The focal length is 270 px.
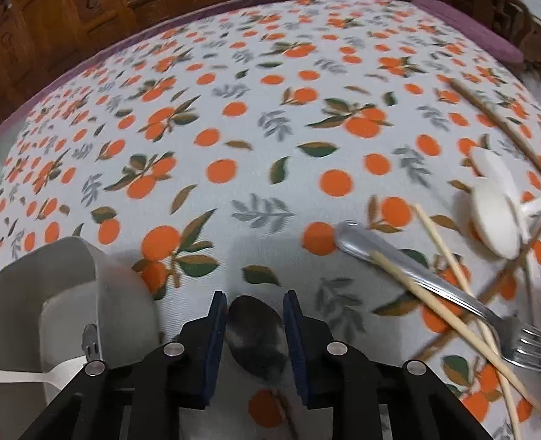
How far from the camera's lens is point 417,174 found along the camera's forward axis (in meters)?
0.161

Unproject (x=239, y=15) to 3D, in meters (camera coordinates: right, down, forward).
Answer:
(-0.047, -0.351, 0.353)

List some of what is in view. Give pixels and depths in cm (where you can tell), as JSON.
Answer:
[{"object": "grey organizer tray", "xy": [54, 285], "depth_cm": 13.5}, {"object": "steel spoon", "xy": [256, 338], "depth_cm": 11.7}, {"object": "long brown chopstick", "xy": [523, 147]}, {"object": "steel fork", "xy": [450, 289], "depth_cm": 11.8}]

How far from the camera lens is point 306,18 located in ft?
1.032

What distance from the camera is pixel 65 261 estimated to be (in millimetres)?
117

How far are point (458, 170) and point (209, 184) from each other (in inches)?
7.20

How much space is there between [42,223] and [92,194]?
71 mm

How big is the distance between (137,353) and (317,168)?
151 mm

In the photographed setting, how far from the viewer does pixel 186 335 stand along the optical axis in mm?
86

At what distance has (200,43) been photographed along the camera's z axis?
30.5 centimetres

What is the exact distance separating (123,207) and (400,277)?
0.191 metres

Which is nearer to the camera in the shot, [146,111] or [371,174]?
[371,174]

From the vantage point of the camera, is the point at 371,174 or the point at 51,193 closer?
the point at 371,174

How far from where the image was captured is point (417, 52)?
9.75 inches

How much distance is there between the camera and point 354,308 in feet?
0.417

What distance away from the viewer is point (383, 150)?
0.173 metres

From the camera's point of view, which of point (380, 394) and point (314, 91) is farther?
point (314, 91)

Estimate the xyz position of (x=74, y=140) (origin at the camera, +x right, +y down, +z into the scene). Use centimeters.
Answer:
(-22.9, -9.8, 24.0)
